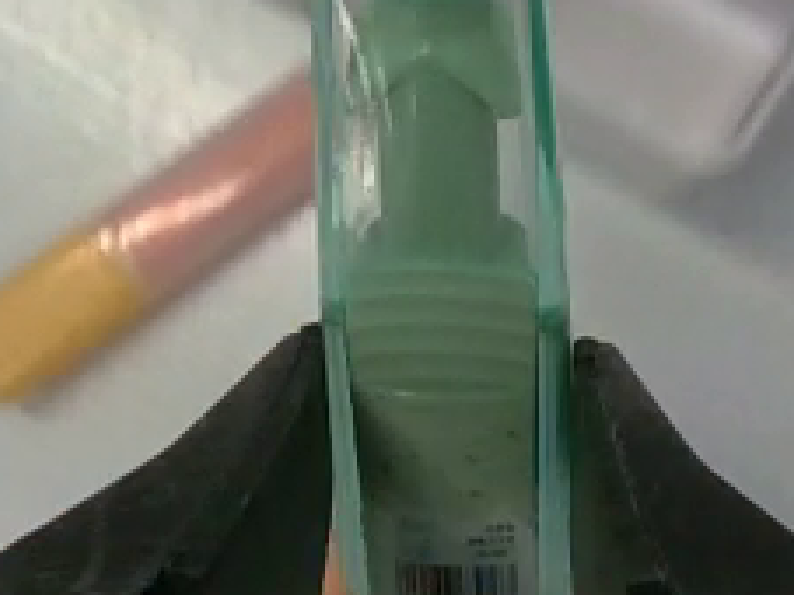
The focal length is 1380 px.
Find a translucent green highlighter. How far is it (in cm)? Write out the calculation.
Location: (438, 138)
Edge pixels: (324, 253), (562, 244)
Span in pixels = √((562 - 324)² + (253 - 244)²) = 238 px
True span ≈ 2.4 cm
Distance from the camera = focal length · true span / span in pixels = 1380 · 2.4 / 238 = 13.9 cm
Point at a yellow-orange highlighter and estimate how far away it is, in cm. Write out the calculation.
Location: (117, 267)
Edge pixels: (116, 199), (180, 291)
Span in pixels = √((180 - 116)² + (291 - 199)²) = 112 px
True span ≈ 2.5 cm
Distance from the camera = focal length · true span / span in pixels = 1380 · 2.5 / 112 = 30.8 cm
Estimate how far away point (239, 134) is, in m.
0.306
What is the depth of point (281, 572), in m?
0.105
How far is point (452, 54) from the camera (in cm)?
13.5
